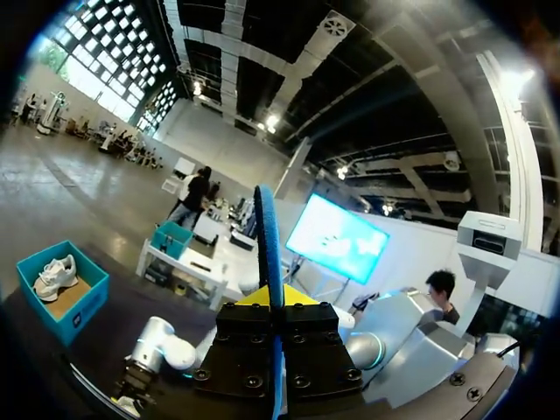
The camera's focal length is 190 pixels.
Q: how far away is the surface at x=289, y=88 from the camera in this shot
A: 4.28m
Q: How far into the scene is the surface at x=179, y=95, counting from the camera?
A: 6.48m
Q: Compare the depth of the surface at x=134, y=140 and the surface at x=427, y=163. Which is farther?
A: The surface at x=134, y=140
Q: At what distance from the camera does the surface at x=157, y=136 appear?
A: 6.61m
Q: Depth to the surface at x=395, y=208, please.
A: 6.49m
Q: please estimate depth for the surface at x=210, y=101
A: 6.54m
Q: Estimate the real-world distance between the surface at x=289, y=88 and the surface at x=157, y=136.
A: 6.30m
